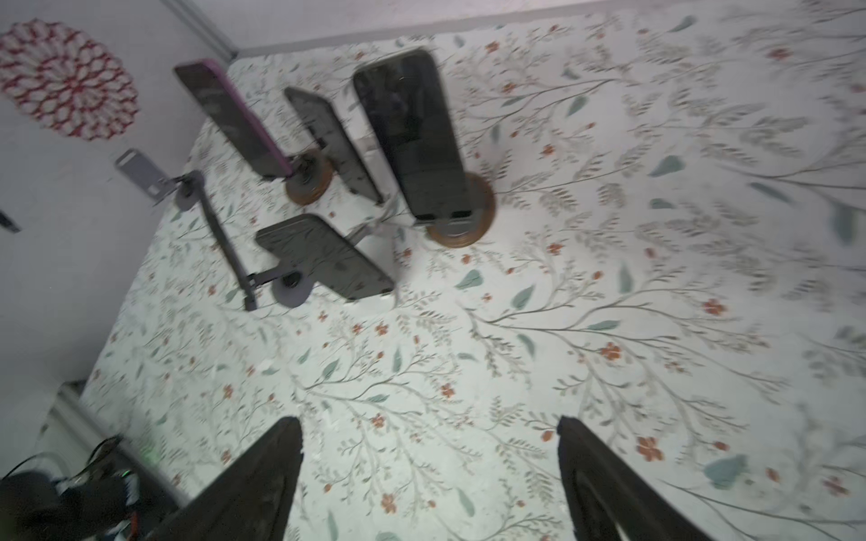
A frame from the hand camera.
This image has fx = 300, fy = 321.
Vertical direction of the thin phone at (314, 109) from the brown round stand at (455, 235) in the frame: up
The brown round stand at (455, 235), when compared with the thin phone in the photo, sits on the right.
